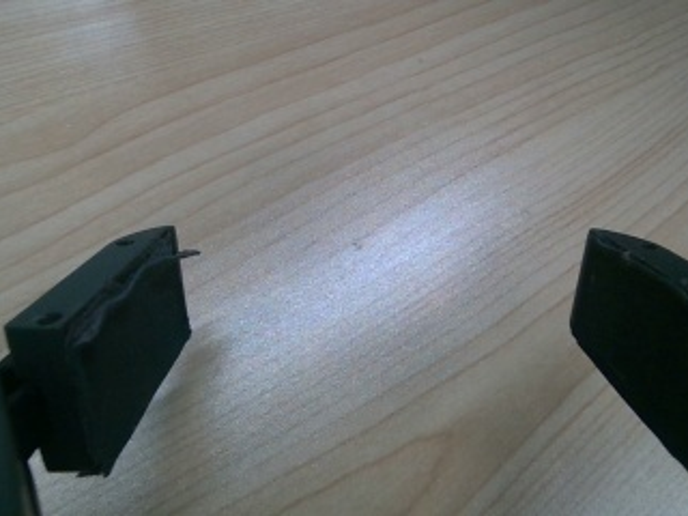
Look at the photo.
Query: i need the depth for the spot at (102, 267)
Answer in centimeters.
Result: 8 cm
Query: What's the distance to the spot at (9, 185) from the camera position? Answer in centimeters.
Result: 13 cm
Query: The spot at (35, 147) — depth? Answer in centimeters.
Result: 13 cm
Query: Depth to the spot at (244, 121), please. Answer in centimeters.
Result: 15 cm
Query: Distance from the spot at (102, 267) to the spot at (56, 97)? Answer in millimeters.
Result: 95 mm
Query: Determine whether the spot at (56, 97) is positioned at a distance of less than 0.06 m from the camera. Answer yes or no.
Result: no
